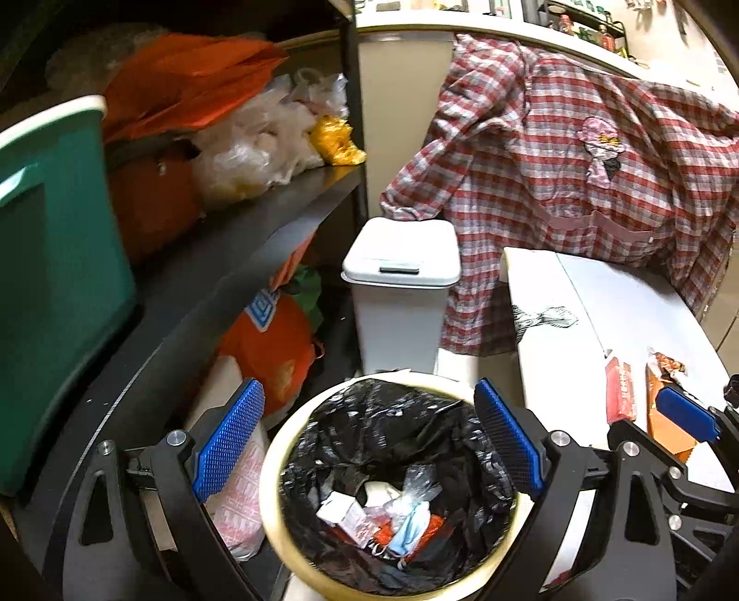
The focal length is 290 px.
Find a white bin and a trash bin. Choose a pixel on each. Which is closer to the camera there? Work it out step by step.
White bin: pixel (401, 268), depth ≈ 43.0 cm
Trash bin: pixel (273, 510), depth ≈ 20.7 cm
Compare the depths: 20.7 < 43.0
Closer to the camera: trash bin
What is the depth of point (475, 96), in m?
0.414
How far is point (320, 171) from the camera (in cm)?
49.9
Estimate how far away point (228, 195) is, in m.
0.332
